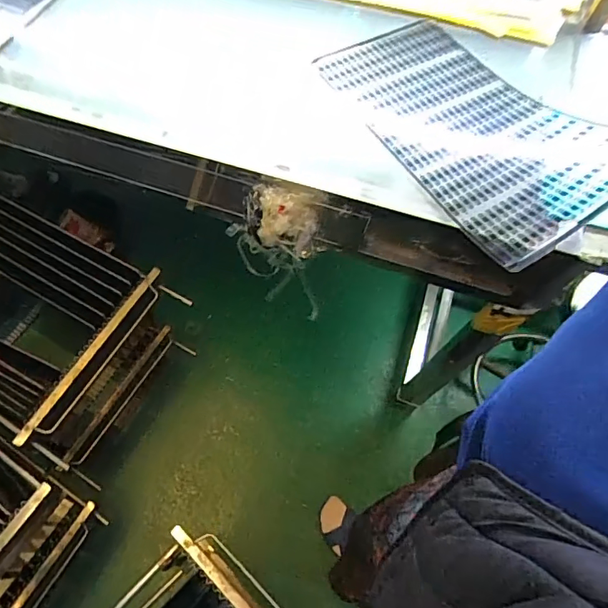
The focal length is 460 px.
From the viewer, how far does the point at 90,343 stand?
81.8cm

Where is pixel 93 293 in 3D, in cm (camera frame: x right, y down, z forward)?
(-41.6, -2.0, 85.2)

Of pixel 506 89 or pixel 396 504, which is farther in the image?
pixel 506 89

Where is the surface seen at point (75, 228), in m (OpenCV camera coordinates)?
(-0.756, -0.246, 1.421)

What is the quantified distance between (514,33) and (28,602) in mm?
1439

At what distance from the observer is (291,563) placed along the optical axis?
3.841 feet

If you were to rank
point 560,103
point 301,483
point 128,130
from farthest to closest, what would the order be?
point 301,483, point 560,103, point 128,130

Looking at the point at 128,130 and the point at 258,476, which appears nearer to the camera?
the point at 128,130

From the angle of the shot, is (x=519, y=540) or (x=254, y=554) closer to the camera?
(x=519, y=540)

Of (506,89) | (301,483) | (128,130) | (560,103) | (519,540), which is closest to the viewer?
(519,540)

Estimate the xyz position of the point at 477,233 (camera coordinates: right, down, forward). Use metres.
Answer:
(0.226, -0.093, 0.679)

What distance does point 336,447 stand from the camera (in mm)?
1343

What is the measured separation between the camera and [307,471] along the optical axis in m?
1.305

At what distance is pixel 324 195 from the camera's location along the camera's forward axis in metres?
0.715

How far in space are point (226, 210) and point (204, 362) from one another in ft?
1.962

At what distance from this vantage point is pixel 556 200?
69.2cm

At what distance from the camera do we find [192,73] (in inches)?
43.67

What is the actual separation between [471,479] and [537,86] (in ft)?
2.831

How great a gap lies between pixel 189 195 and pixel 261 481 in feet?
2.724

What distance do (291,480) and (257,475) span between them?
0.313 ft

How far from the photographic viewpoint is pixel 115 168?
0.807 metres

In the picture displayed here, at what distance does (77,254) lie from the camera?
886 millimetres

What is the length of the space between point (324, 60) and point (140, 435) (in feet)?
3.282
